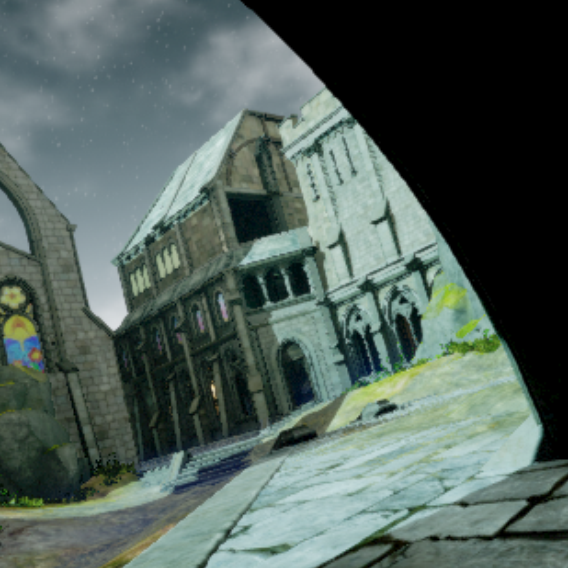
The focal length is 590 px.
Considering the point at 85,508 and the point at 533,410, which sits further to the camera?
the point at 85,508

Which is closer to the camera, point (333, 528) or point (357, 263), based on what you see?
point (333, 528)

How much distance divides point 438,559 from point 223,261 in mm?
33114

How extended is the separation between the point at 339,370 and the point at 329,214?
868 cm

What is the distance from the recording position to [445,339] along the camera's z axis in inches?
990

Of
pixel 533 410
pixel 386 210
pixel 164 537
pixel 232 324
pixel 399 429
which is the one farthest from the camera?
pixel 232 324

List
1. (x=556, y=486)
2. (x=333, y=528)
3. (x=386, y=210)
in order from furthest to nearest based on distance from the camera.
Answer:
(x=386, y=210) > (x=333, y=528) > (x=556, y=486)

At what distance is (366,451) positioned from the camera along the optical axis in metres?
7.37

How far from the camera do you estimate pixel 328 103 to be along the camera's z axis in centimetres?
3264

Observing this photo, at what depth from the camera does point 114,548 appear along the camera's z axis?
52.6ft

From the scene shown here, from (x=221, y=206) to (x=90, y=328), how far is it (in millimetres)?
10123

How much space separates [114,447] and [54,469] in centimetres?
679

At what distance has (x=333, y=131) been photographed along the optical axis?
107ft

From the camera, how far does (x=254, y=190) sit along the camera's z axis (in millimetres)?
38178

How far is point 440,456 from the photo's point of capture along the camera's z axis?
500 cm

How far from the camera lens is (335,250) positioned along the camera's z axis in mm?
32071

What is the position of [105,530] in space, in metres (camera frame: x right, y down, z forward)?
(-5.45, 7.71, 18.86)

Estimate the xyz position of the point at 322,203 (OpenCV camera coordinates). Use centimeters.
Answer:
(238, -458, 3359)

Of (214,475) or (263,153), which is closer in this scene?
(214,475)

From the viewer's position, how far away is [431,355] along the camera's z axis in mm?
26210

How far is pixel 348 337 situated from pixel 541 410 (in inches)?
1142

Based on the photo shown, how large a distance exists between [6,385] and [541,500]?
27250mm

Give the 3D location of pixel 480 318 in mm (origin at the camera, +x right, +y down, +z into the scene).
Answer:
(8036, 1413, 23004)
